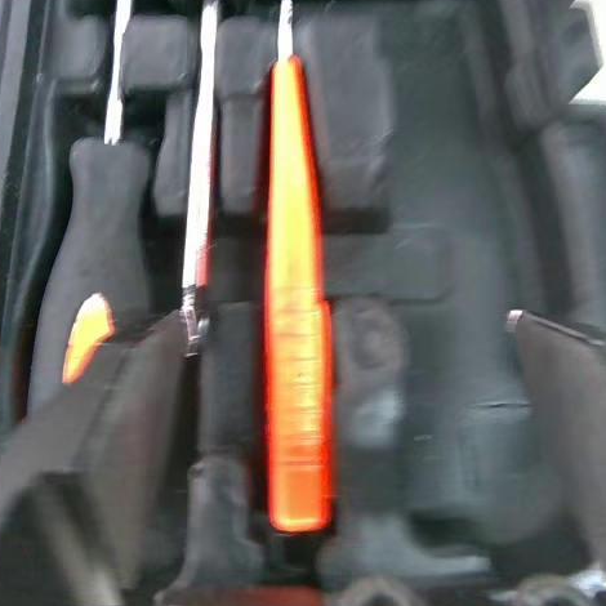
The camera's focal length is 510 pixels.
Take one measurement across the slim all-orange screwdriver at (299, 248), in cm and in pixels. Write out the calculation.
True size ~ 10.8 cm
Opposite edges: (299, 57), (299, 533)
Size in the image = 533 - 57 = 476 px
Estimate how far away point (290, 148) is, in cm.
11.5
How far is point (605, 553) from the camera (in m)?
0.07
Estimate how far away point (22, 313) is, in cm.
10.7
